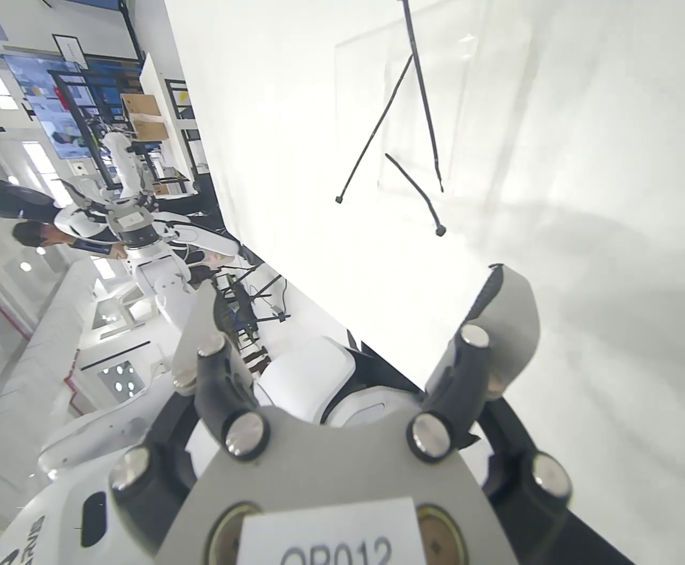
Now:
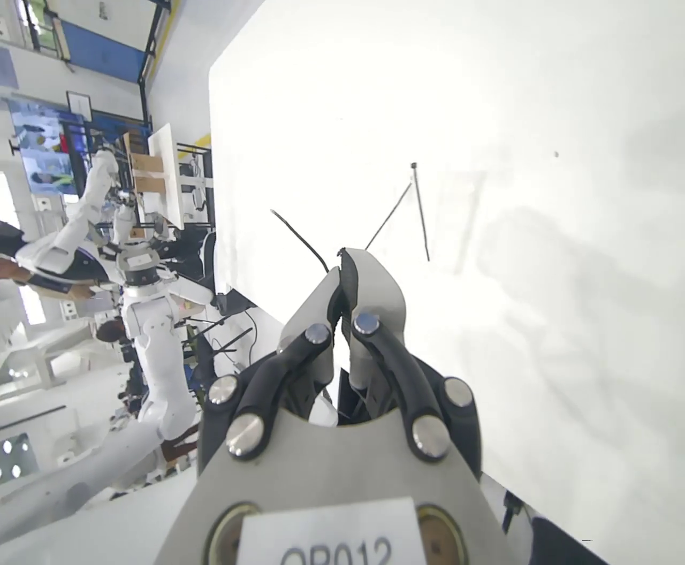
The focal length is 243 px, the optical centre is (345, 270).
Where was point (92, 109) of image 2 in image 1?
[84, 53]
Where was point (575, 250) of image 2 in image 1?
out of view
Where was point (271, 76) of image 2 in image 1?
out of view
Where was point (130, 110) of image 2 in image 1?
[122, 48]
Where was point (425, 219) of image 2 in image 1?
[437, 121]
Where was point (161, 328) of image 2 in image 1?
[173, 286]
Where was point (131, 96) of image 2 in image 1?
[118, 29]
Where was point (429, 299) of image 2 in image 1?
[444, 250]
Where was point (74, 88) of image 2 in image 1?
[59, 29]
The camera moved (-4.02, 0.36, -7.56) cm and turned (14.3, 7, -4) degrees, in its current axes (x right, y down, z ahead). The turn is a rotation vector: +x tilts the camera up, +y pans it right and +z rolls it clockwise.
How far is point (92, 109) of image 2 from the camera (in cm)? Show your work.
Same point in image 1: (84, 53)
Lens distortion: too large to triangulate
Depth by eye ≈ 374.4 cm
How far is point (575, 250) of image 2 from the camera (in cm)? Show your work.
Same point in image 1: out of view, so can't triangulate
Depth by eye ≈ 17.1 cm
